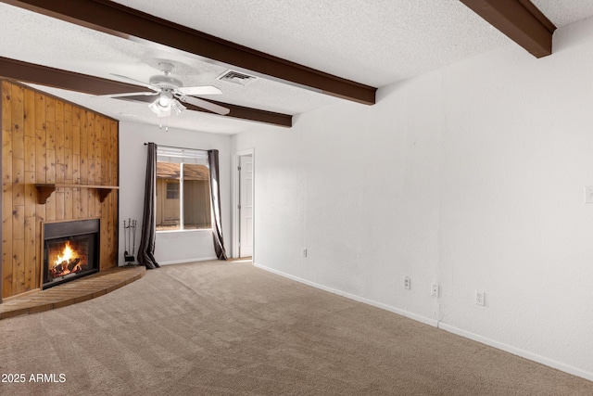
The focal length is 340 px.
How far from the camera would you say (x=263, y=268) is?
5.90m

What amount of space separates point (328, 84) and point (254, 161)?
2.91m

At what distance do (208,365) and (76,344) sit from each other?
4.14 feet

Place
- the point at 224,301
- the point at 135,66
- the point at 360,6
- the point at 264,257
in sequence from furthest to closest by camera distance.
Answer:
the point at 264,257 → the point at 224,301 → the point at 135,66 → the point at 360,6

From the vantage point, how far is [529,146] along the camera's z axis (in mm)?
2703

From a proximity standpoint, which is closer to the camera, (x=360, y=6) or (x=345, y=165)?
(x=360, y=6)

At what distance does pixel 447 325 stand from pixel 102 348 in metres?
3.09

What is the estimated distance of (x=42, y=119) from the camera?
421cm

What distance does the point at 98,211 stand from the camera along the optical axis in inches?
209

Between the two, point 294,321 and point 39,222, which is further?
point 39,222

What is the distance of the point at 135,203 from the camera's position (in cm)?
591

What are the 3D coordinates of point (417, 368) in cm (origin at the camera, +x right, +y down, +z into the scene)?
(91, 128, 253)

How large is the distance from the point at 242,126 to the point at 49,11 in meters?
4.01

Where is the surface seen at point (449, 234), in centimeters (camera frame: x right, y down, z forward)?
(147, 35, 322)

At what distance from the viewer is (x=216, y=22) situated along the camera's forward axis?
2463 millimetres

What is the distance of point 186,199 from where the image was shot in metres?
6.57

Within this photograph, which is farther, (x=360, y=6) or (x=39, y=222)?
(x=39, y=222)

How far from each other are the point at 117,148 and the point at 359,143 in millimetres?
4090

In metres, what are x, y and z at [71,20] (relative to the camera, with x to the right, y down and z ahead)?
(-1.43, -1.13, 2.14)

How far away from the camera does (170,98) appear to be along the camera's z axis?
3389 mm

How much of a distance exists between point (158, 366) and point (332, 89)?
2.98m

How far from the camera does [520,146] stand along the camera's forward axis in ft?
9.03

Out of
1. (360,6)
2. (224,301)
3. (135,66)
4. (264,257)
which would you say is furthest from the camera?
(264,257)
